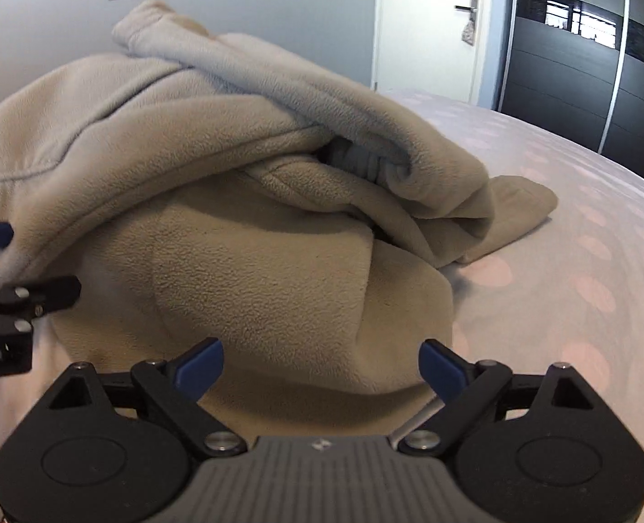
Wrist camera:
Euclidean the surface at (x=519, y=476)–the surface at (x=224, y=210): 20.4 cm
the surface at (x=224, y=210) camera depth: 20.9 cm
estimated depth of the surface at (x=202, y=21): 117.0 cm
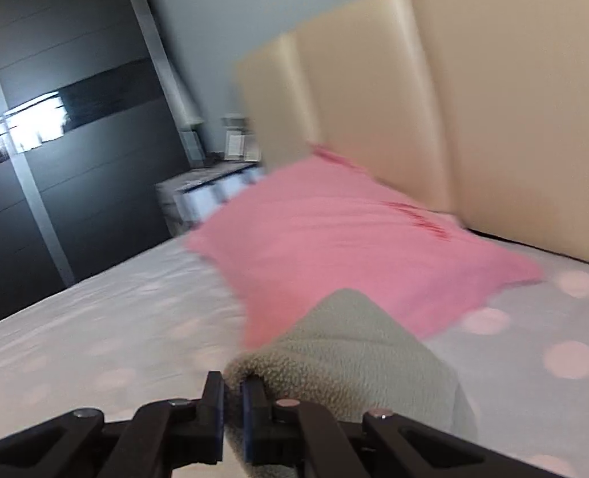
Euclidean the surface at (x=55, y=240)–the surface at (x=487, y=348): 208.6 cm
the surface at (x=180, y=258) camera depth: 118.4 cm
estimated depth of the surface at (x=55, y=240): 196.5 cm
